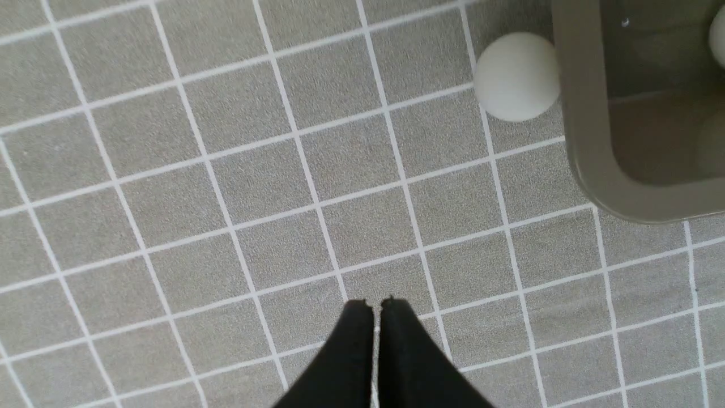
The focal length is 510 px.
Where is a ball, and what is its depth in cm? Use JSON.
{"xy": [517, 85], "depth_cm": 23.0}
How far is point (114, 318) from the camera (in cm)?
28.1
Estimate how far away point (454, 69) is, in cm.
25.6
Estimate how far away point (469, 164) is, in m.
0.27
